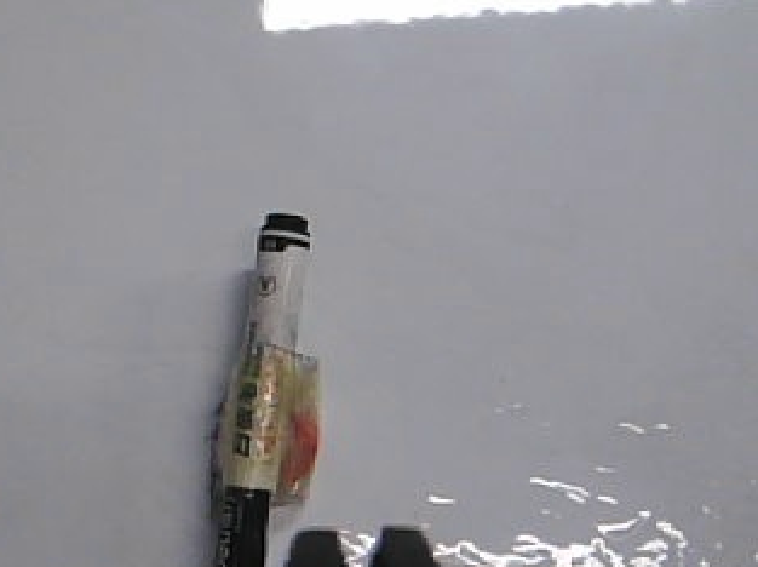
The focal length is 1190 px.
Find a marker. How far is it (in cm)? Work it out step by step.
Pixel: (250, 447)
Edges: (222, 438), (285, 446)
Span in pixels = √((285 − 222)² + (446 − 438)²) = 64 px
Physical span ≈ 1.8 cm
Depth = focal length × physical span / span in pixels = 1190 × 1.8 / 64 = 33.5 cm
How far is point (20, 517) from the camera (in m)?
0.348
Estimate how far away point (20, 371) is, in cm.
35.6
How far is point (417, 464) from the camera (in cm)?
36.5
